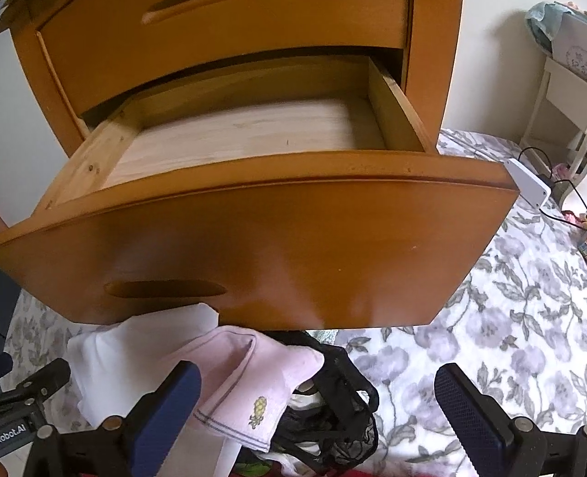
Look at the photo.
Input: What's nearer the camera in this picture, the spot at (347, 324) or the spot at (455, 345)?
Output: It's the spot at (347, 324).
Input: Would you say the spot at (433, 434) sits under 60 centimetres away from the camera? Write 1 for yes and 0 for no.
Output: 1
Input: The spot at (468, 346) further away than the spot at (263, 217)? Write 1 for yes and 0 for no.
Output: 1
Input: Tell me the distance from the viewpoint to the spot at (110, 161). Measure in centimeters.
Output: I'd say 31.4 centimetres.
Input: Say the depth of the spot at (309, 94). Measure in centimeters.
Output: Roughly 35.4 centimetres from the viewpoint.
